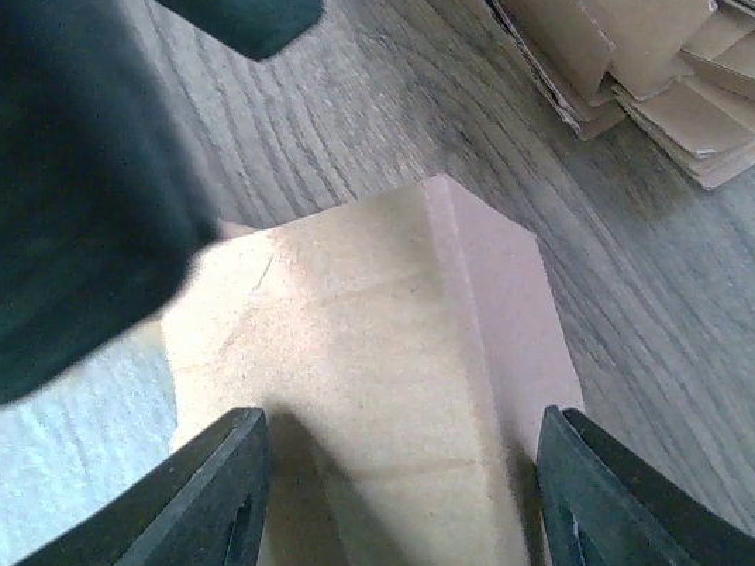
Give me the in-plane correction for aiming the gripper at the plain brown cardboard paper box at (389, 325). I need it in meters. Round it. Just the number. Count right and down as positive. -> [0.00, -0.02]
